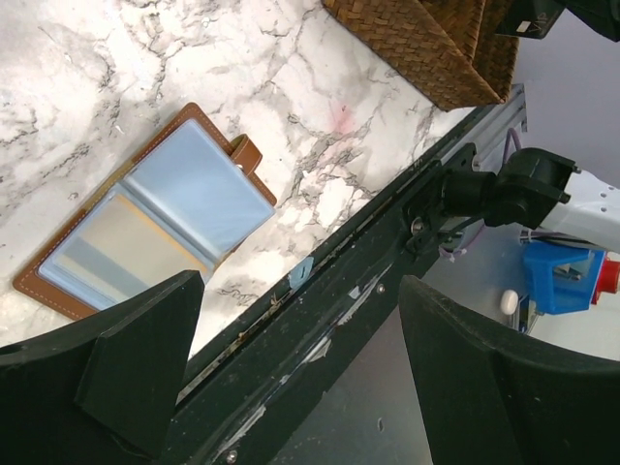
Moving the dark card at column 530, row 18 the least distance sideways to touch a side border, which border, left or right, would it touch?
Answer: right
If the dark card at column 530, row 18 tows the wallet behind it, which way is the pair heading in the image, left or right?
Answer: right
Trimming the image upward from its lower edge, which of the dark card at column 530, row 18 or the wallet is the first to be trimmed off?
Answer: the wallet
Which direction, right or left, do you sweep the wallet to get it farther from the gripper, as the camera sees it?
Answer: left
